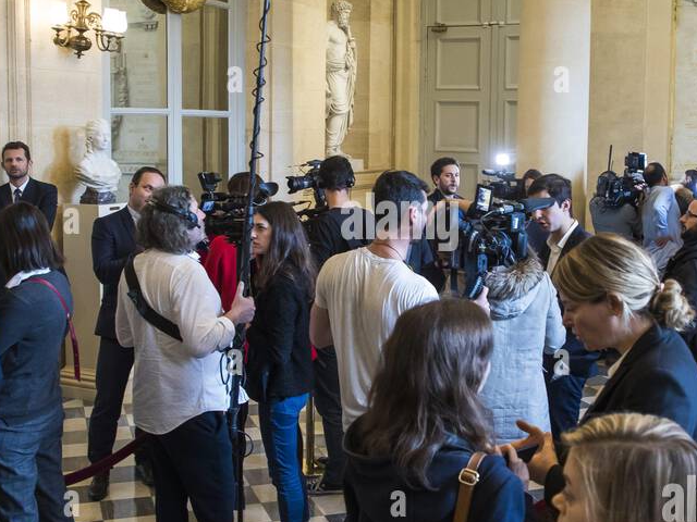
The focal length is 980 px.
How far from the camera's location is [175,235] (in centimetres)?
381

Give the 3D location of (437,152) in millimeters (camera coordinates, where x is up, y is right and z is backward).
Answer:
(1553, 1279, -14091)

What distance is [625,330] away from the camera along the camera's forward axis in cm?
250

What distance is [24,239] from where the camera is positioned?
12.0 ft

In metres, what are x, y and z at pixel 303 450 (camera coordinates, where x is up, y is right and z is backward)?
(-1.19, -0.28, -6.19)

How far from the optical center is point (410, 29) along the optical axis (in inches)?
548

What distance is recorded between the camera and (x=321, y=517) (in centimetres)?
505

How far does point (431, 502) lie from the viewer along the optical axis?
2091 mm

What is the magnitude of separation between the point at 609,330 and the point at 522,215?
5.34 feet

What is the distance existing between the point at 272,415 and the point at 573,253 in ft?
7.12

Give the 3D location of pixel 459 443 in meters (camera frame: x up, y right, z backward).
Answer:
(-0.41, 0.25, -2.19)

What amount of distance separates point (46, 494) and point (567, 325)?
2.28 metres

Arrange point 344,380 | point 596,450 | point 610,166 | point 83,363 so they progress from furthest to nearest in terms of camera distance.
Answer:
point 610,166, point 83,363, point 344,380, point 596,450

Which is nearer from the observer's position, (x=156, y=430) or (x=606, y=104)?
(x=156, y=430)

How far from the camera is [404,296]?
3653mm

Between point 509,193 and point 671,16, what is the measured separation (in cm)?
704

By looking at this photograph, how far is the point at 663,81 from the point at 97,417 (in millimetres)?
9562

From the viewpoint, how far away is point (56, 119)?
8.40 metres

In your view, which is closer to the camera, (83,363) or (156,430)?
(156,430)

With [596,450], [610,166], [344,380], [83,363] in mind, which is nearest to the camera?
[596,450]

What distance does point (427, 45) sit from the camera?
14.0 m

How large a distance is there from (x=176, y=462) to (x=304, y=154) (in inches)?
328

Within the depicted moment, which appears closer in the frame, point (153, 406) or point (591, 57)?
point (153, 406)
